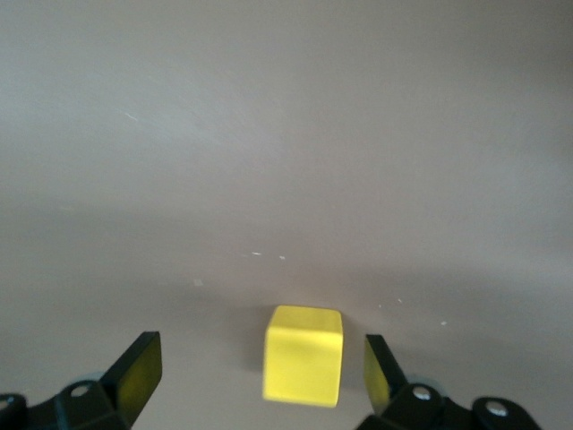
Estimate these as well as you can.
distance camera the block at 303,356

Roughly 21.6 centimeters from the viewpoint.

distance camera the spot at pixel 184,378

Roughly 28.2 centimeters from the viewpoint.

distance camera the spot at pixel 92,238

Roughly 28.3 centimeters from the viewpoint.

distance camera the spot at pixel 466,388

Roughly 25.5 centimeters from the viewpoint.

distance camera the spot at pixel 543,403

Roughly 24.9 centimeters from the viewpoint.

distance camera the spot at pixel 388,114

Roughly 24.8 centimeters from the viewpoint.

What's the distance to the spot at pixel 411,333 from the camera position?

Approximately 25.7 centimeters.

